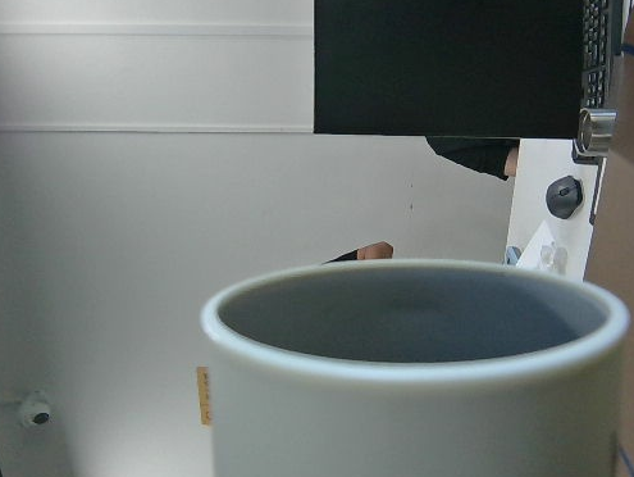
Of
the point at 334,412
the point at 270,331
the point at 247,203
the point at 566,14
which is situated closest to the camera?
the point at 334,412

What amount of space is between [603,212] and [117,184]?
2536 millimetres

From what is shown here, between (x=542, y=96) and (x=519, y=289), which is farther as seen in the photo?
(x=542, y=96)

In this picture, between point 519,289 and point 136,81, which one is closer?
point 519,289

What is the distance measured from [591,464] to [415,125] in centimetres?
59.8

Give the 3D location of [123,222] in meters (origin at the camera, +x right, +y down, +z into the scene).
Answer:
(-0.934, -0.079, 2.933)

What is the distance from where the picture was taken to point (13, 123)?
279.6cm

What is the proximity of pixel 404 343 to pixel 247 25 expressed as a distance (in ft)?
8.530

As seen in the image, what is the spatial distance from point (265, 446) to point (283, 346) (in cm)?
4.8

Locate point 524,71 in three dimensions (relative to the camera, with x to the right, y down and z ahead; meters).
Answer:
(0.246, -0.198, 0.682)

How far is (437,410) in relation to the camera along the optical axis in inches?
3.82

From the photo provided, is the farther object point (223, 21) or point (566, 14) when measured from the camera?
point (223, 21)

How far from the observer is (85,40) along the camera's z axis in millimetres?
2636

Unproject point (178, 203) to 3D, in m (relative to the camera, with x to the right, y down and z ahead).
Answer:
(-0.660, -0.170, 2.879)

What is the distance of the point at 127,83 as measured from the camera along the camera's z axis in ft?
8.827

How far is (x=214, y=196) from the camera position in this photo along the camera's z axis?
112.46 inches

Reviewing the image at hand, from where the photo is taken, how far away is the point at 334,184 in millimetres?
2787

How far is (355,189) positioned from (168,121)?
91.3 cm

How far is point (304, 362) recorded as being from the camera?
0.101 metres

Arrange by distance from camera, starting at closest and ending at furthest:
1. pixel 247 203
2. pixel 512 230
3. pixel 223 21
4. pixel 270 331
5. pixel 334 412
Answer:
pixel 334 412, pixel 270 331, pixel 512 230, pixel 223 21, pixel 247 203

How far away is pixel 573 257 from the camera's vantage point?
105.0 centimetres

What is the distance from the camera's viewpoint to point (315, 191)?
280.8 centimetres

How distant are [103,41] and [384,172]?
1.377 m
